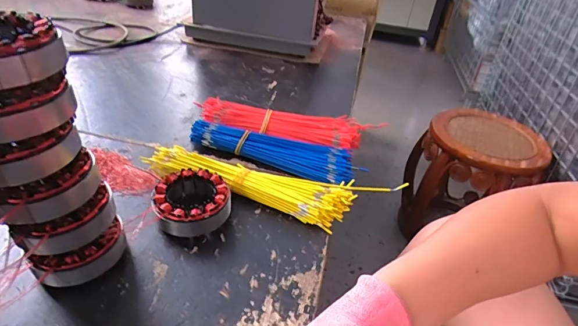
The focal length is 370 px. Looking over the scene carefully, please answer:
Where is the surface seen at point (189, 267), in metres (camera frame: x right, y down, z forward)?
(-0.105, 0.109, 0.393)

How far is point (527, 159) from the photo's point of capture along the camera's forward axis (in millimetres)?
952

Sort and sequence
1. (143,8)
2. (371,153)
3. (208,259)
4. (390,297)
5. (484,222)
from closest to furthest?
(390,297), (484,222), (208,259), (143,8), (371,153)

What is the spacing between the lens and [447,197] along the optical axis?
1331 millimetres

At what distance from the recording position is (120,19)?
102.4 centimetres

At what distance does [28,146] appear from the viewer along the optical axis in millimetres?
288

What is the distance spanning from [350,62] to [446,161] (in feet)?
1.243

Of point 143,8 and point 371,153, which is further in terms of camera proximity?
point 371,153

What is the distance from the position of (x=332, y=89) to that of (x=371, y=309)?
0.607 meters

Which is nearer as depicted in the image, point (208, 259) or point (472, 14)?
point (208, 259)

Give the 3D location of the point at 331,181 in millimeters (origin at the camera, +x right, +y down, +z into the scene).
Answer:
(58, 25, 516)

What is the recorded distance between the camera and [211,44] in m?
0.922

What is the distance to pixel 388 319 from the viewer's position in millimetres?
248

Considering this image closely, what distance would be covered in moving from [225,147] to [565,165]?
2.897 feet

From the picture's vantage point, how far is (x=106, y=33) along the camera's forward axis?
0.959 m

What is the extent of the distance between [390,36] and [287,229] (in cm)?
250.6

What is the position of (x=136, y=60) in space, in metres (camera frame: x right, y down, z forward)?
(-0.330, -0.221, 0.813)

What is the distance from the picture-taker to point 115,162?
51.2 cm

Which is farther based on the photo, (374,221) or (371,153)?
(371,153)

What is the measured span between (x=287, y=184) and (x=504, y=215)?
243mm

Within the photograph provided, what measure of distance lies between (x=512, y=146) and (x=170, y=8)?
1082mm

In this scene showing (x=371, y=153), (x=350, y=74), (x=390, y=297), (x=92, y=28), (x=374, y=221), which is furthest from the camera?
(x=371, y=153)

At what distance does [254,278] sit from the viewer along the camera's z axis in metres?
0.384
